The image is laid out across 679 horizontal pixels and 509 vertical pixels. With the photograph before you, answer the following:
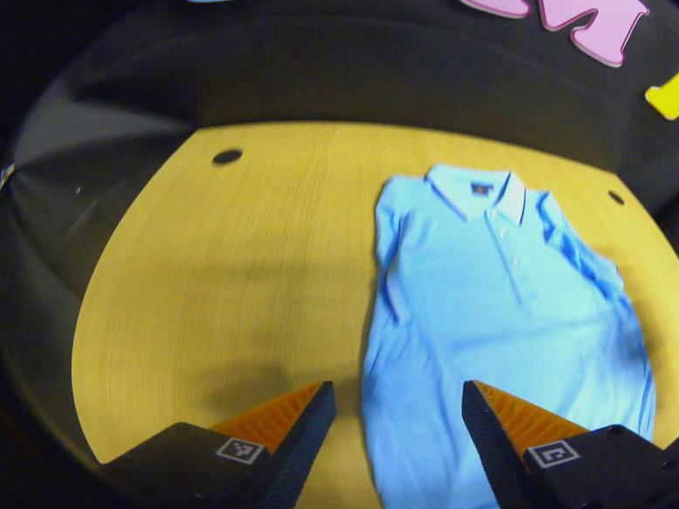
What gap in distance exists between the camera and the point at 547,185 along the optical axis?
412 mm

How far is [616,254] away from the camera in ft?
0.984

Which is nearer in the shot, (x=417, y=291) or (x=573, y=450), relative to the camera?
(x=573, y=450)

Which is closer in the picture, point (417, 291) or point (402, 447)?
point (402, 447)

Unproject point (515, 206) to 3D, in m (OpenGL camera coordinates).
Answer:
(0.258, 0.085, -0.356)

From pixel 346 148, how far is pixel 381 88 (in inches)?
5.41

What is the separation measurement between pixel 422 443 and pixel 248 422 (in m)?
0.158

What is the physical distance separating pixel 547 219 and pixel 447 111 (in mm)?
292

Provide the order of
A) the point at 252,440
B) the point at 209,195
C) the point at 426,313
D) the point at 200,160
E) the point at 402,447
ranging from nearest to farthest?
the point at 252,440 < the point at 402,447 < the point at 426,313 < the point at 209,195 < the point at 200,160

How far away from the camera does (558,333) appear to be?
224 mm

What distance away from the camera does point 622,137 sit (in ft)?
1.154

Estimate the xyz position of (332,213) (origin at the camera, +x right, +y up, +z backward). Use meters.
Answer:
(-0.011, 0.058, -0.352)

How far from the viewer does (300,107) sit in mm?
455

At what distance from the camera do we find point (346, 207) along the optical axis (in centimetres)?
36.0

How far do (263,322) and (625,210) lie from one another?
756mm

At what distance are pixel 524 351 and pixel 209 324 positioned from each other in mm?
312

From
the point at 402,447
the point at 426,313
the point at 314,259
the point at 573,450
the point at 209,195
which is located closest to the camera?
the point at 573,450

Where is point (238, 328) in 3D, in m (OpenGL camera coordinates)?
(-0.099, -0.077, -0.249)

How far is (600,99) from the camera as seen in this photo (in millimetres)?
284

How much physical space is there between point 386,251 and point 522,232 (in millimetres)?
198

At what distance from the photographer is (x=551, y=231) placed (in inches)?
12.61

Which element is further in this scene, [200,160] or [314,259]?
[200,160]

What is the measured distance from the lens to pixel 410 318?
24.8cm
